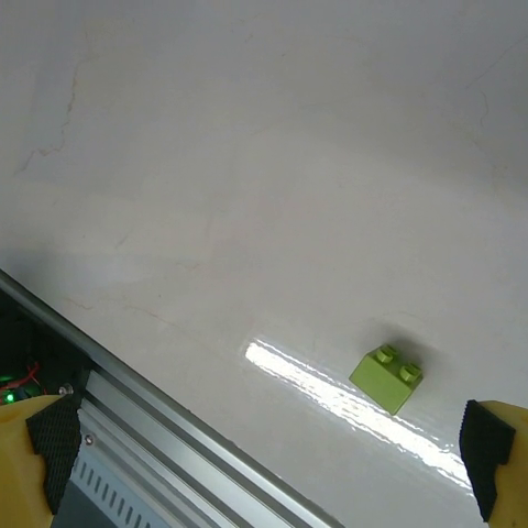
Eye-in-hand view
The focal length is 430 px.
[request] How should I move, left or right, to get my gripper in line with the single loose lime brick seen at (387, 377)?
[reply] right
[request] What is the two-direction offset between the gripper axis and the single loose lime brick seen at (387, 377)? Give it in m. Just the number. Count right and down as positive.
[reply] [0.066, 0.091]
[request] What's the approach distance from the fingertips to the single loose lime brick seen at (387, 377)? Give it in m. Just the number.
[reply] 0.116
